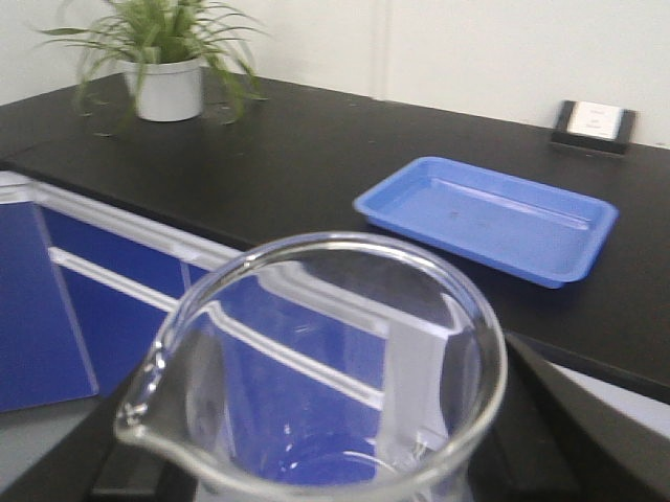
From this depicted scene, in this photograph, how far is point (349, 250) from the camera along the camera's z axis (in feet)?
0.415

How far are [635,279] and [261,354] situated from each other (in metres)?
0.702

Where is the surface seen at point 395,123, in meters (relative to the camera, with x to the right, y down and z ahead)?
(0.138, -0.252, 1.177)

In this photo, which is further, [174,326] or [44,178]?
[44,178]

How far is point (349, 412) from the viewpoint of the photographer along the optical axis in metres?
0.131

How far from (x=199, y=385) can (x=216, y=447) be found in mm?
13

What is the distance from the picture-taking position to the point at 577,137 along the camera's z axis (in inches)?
42.54

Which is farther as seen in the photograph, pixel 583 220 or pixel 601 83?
pixel 601 83

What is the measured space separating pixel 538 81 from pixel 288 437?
119.4 cm

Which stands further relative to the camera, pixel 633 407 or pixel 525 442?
pixel 633 407

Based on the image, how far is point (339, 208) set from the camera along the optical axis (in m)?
0.842

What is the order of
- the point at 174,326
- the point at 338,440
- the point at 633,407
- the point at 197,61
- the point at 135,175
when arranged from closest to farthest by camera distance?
the point at 174,326 < the point at 338,440 < the point at 633,407 < the point at 135,175 < the point at 197,61

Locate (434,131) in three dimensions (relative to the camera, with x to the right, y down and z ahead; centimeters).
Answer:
(22.1, -22.8, 114.2)

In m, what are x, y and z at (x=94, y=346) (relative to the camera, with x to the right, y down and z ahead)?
(-0.564, 0.265, 1.226)

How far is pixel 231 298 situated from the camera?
0.121 metres

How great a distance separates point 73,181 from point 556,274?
78.7cm

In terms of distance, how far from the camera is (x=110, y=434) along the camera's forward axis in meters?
0.083

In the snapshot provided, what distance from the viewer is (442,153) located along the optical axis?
3.406 ft

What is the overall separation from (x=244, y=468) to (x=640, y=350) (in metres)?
0.589

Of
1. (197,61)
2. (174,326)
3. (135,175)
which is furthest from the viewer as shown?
(197,61)

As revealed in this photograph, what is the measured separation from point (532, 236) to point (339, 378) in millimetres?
707

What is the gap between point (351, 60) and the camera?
53.19 inches

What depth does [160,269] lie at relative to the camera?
0.938m
